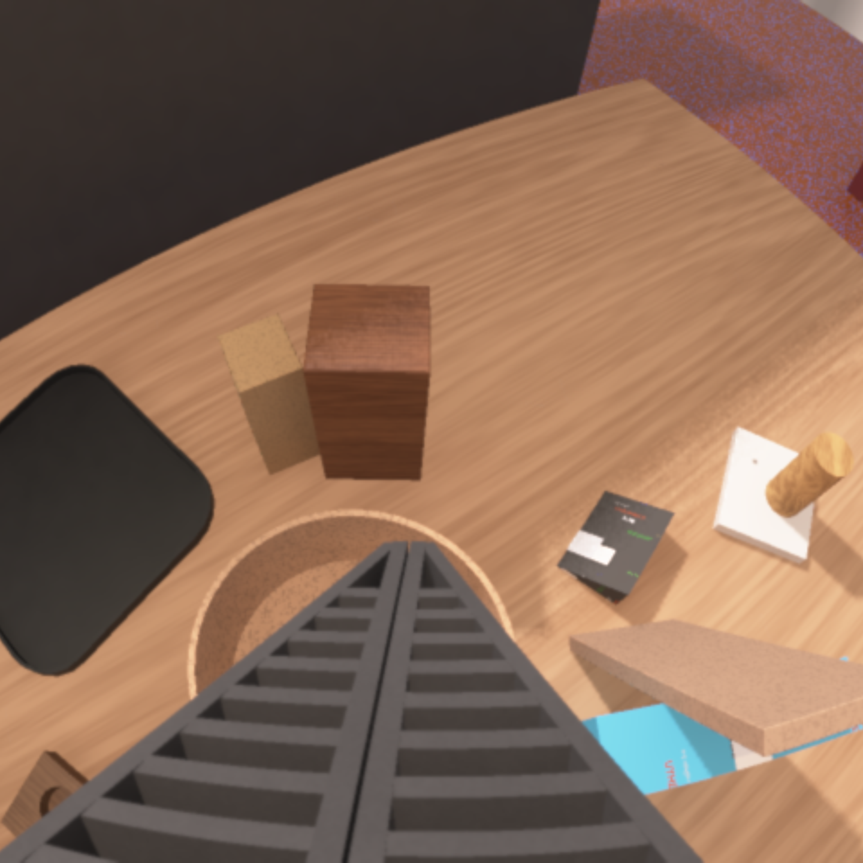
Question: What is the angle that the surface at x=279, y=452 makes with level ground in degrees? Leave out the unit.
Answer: 90

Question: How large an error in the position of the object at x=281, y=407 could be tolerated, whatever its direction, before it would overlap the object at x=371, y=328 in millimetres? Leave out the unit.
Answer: 4

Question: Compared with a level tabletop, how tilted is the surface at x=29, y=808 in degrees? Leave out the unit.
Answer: 1

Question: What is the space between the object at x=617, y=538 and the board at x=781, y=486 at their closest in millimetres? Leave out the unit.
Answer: 40

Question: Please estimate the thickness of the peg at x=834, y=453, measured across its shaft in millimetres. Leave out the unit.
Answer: 33

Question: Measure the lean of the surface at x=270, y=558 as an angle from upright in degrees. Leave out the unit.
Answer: 2

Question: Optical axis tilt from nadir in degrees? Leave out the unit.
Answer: 29

